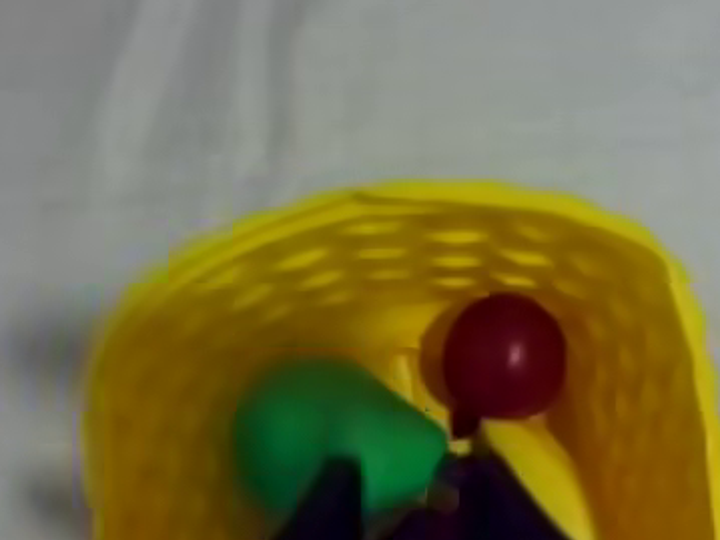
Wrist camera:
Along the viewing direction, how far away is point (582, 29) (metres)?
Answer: It's roughly 0.349m from the lens.
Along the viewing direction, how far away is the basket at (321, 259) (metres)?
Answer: It's roughly 0.264m from the lens.
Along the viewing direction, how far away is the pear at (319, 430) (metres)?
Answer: It's roughly 0.273m from the lens.
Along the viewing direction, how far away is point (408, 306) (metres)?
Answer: It's roughly 0.312m from the lens.
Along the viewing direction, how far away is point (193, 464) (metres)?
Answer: It's roughly 0.269m from the lens.
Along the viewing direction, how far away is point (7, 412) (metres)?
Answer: It's roughly 0.360m from the lens.
